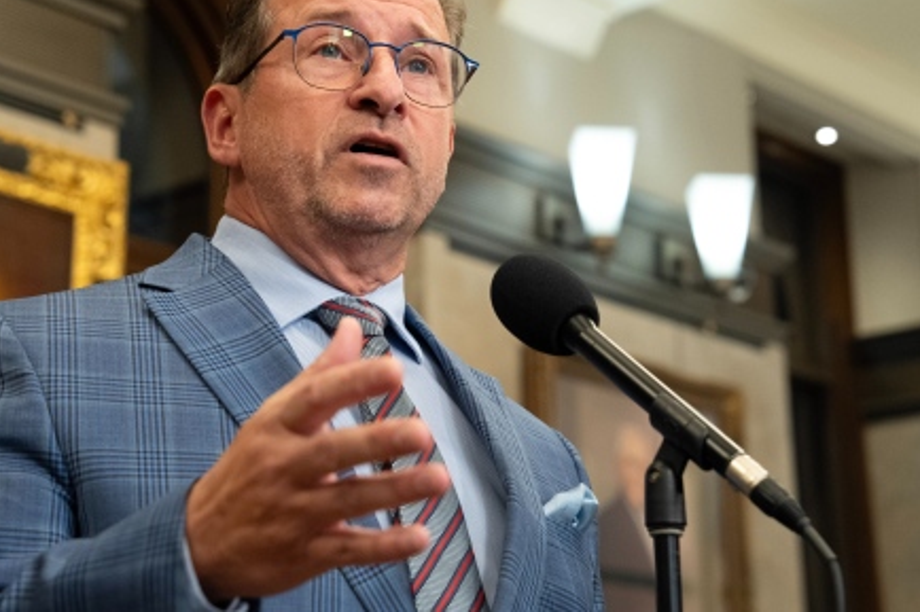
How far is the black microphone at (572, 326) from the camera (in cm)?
266.6
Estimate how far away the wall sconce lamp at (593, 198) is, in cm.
701.9
